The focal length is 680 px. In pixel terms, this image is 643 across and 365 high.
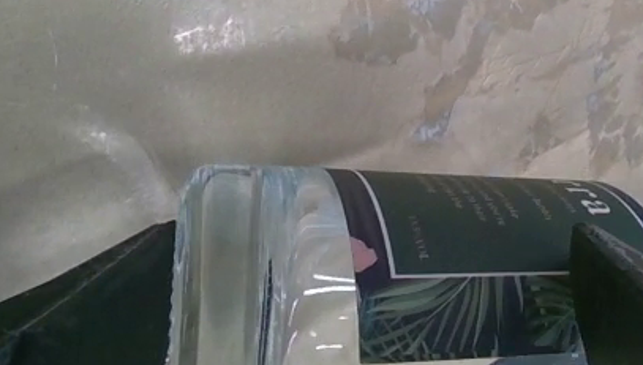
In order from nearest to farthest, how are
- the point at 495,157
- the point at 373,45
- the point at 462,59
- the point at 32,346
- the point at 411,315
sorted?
the point at 32,346 < the point at 411,315 < the point at 373,45 < the point at 462,59 < the point at 495,157

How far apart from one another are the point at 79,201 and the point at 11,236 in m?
0.017

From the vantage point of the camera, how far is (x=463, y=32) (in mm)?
247

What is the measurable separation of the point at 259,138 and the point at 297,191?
2.46 inches

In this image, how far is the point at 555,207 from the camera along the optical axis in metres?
0.161

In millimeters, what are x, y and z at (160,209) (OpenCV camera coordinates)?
(-44, 7, 199)

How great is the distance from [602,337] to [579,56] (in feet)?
0.682

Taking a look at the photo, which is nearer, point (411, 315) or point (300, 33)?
point (411, 315)

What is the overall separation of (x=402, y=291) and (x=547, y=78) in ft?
0.613

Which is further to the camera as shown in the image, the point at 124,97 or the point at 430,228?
the point at 124,97

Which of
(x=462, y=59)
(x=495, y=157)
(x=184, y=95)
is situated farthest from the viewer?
(x=495, y=157)

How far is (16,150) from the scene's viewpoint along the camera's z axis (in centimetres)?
17.0

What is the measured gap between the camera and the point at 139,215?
196mm

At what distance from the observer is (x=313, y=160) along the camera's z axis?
0.226 m

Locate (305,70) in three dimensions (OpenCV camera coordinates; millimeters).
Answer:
(-4, -35, 210)

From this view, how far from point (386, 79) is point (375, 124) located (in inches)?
0.63

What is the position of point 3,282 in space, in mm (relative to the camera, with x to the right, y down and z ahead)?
(-77, 24, 181)

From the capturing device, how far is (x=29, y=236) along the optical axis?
0.180 meters

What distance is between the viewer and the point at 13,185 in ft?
0.569

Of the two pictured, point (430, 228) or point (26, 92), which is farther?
point (26, 92)

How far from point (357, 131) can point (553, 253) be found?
9.8cm

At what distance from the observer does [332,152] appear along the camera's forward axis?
23.0 centimetres

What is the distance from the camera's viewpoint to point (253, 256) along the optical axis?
14.7cm
